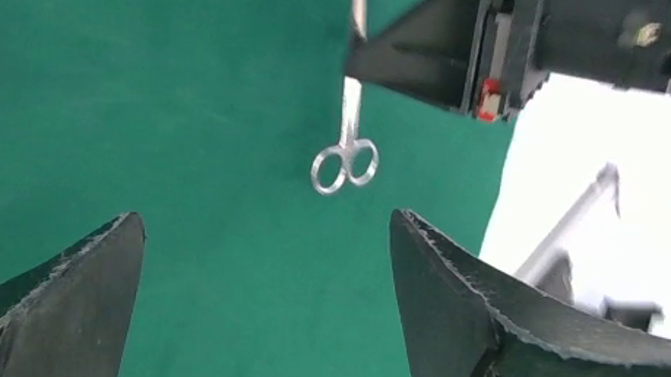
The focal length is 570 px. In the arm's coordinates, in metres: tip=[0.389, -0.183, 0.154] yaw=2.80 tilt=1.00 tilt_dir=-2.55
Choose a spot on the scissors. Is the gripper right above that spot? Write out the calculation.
Scissors: pixel (350, 146)
Going straight down, the gripper lands at: (61, 154)
Error right in the picture ≈ 0.176 m
Error up in the picture ≈ -0.012 m
Picture right, in the arm's axes = (cos(yaw), sin(yaw)) = (cos(2.80), sin(2.80)) = (-0.942, 0.335)
Picture up, in the arm's axes = (-sin(yaw), cos(yaw)) = (-0.335, -0.942)
Move = error right * picture right + error up * picture up = 0.176 * (-0.942, 0.335) + (-0.012) * (-0.335, -0.942) = (-0.162, 0.070) m
Goal = tip + move = (0.389, -0.183) + (-0.162, 0.070) = (0.227, -0.113) m
Length of the move = sqrt((-0.162)^2 + 0.070^2) = 0.176 m
Lined up (within 0.02 m)? 0.176 >= 0.02, so no
